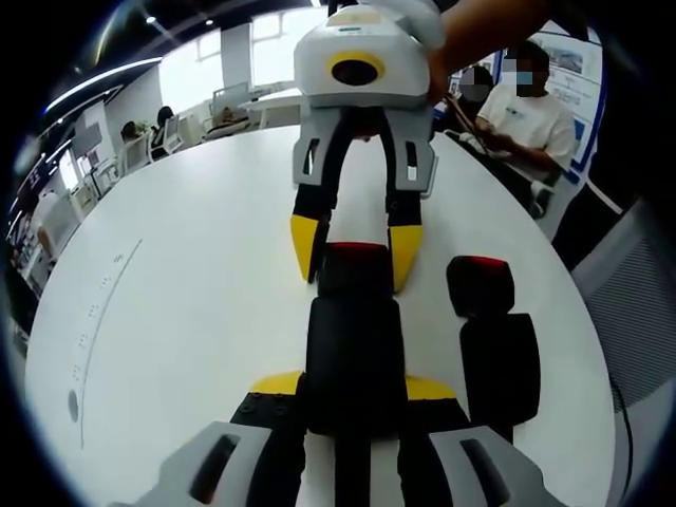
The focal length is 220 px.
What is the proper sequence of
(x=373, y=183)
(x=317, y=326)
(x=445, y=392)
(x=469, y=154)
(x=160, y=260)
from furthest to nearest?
(x=469, y=154)
(x=373, y=183)
(x=160, y=260)
(x=317, y=326)
(x=445, y=392)

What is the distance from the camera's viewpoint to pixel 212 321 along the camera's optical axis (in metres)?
0.143

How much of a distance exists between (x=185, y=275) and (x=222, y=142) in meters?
0.512

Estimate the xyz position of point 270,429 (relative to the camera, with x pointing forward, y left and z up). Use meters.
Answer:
(0.060, 0.027, -0.055)

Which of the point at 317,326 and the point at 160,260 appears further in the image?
the point at 160,260

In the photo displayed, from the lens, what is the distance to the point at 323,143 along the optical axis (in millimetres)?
140

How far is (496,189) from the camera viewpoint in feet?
0.998

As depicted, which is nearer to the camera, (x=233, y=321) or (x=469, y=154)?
(x=233, y=321)

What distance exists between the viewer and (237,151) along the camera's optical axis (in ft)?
1.272

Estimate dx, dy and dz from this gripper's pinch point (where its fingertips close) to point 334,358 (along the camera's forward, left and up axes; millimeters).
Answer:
(-13, 10, 16)

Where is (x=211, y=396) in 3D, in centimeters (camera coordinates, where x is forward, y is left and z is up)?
(10.8, 8.9, -8.1)

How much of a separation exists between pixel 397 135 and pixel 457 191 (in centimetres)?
19.6

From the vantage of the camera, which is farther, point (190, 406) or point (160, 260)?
point (160, 260)

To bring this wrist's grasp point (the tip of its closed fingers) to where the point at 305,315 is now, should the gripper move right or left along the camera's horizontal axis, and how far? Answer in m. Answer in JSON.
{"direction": "left", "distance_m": 0.033}

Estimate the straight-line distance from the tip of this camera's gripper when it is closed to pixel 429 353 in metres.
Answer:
0.054

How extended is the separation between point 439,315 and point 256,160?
0.380 m

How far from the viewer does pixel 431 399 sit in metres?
0.080

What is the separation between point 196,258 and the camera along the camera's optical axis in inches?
7.25

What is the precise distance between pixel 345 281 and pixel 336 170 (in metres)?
0.085

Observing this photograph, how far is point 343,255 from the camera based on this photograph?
0.158 meters

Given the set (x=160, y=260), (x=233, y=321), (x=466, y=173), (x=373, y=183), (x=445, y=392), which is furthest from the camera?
(x=466, y=173)

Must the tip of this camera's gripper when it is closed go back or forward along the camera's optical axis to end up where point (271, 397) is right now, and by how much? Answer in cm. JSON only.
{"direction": "back", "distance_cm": 3.5}

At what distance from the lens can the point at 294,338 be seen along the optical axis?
140 millimetres

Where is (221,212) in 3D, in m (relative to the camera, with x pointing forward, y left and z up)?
(0.232, 0.154, 0.071)

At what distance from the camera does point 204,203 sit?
250 millimetres

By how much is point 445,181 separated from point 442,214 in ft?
0.336

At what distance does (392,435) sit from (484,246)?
199mm
